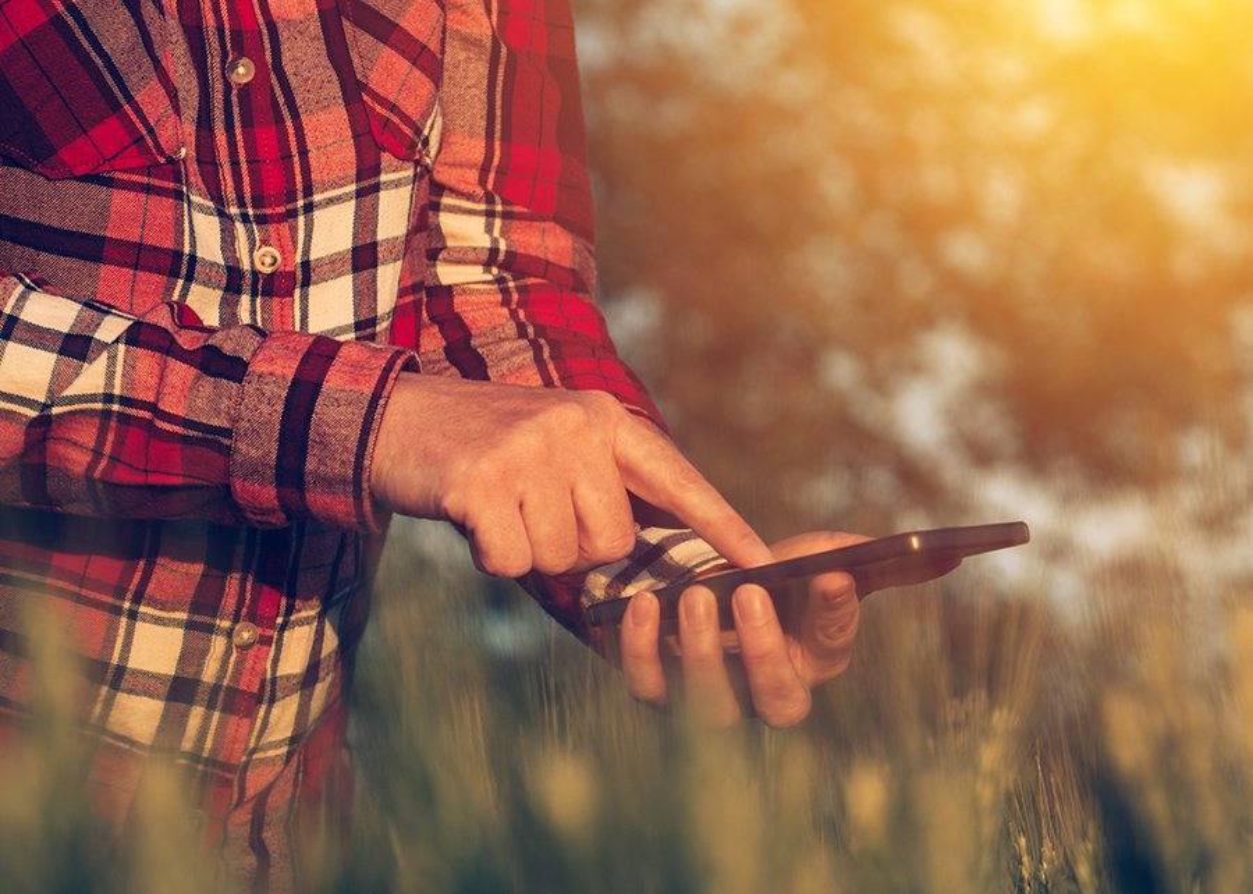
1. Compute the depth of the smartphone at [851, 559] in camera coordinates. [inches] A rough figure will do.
Around 31 inches.
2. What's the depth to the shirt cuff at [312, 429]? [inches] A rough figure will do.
Around 33 inches.
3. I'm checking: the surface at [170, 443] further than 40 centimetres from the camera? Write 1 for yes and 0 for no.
1
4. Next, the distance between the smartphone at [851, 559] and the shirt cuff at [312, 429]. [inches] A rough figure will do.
Around 9 inches.
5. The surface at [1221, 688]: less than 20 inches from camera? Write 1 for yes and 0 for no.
0
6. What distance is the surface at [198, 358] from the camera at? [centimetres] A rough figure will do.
Around 86 centimetres.
